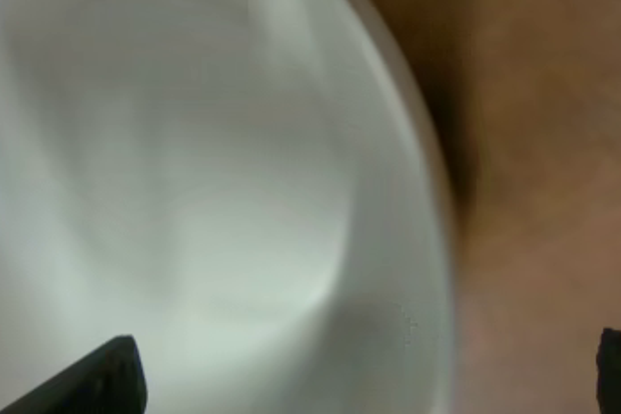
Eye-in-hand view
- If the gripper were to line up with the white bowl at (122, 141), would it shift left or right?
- left
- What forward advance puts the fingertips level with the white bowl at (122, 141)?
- approx. 9.6 cm
